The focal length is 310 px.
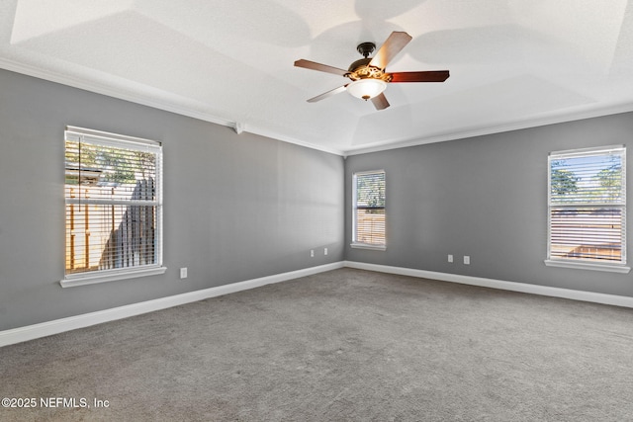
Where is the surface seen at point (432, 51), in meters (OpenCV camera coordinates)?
(1.12, -1.53, 2.98)

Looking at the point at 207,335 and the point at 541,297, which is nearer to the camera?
the point at 207,335

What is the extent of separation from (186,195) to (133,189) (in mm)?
623

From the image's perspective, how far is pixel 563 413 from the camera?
5.96 ft

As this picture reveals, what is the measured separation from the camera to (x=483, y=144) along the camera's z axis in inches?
197

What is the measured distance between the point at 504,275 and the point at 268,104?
433cm

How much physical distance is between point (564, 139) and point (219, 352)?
5.07 meters

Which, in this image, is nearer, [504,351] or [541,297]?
[504,351]

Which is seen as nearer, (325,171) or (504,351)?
(504,351)

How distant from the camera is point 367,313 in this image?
3611 mm

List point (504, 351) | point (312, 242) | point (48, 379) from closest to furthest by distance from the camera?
point (48, 379), point (504, 351), point (312, 242)

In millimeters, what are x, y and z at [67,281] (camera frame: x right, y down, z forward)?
(-2466, 696, 3082)

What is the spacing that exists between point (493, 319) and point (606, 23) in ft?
9.44

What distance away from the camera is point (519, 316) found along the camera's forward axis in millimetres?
3506

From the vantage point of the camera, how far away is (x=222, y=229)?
176 inches

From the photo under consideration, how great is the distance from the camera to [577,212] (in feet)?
13.8

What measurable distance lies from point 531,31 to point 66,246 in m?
4.76

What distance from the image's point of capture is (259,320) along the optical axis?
3367 millimetres

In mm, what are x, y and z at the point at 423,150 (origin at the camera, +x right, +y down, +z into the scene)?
(1950, -1096, 5648)

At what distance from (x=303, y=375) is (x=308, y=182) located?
4006 mm

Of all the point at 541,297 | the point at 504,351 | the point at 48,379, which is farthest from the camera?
the point at 541,297

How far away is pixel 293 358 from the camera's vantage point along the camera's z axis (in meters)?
2.51

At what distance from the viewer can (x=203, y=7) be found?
2373 millimetres
